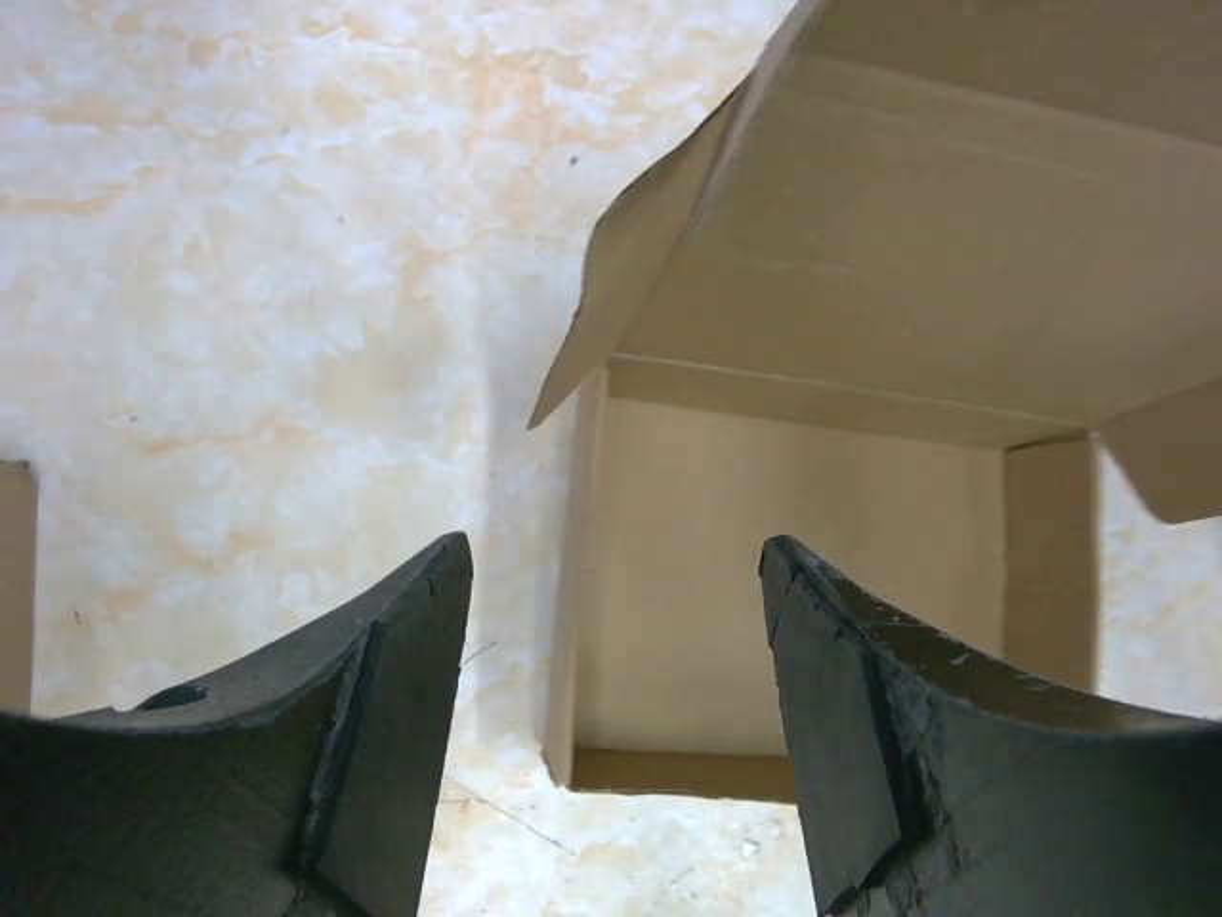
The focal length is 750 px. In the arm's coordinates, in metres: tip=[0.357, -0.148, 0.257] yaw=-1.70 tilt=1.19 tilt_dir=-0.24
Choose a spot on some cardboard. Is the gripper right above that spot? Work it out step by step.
Cardboard: at (20, 488)
Where the gripper would land: (511, 640)
Offset right in the image ≈ -0.216 m
Offset up in the image ≈ 0.059 m
Image right, in the arm's axes = (cos(yaw), sin(yaw)) = (cos(-1.70), sin(-1.70)) = (-0.129, -0.992)
Image up, in the arm's axes = (-sin(yaw), cos(yaw)) = (0.992, -0.129)
Move = offset right × image right + offset up × image up = -0.216 × (-0.129, -0.992) + 0.059 × (0.992, -0.129) = (0.086, 0.207) m
Target = tip + move = (0.357, -0.148) + (0.086, 0.207) = (0.443, 0.059) m
Length of the move = √(0.086² + 0.207²) = 0.224 m
Lined up (within 0.02 m)? 0.224 ≥ 0.02, so no
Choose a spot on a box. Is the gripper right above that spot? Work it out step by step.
Box: at (919, 277)
Where the gripper would land: (511, 640)
Offset right in the image ≈ 0.113 m
Offset up in the image ≈ 0.106 m
Image right, in the arm's axes = (cos(yaw), sin(yaw)) = (cos(-1.70), sin(-1.70)) = (-0.129, -0.992)
Image up, in the arm's axes = (-sin(yaw), cos(yaw)) = (0.992, -0.129)
Move = offset right × image right + offset up × image up = 0.113 × (-0.129, -0.992) + 0.106 × (0.992, -0.129) = (0.091, -0.126) m
Target = tip + move = (0.357, -0.148) + (0.091, -0.126) = (0.448, -0.274) m
Length of the move = √(0.091² + (-0.126)²) = 0.155 m
Lined up (within 0.02 m)? 0.155 ≥ 0.02, so no
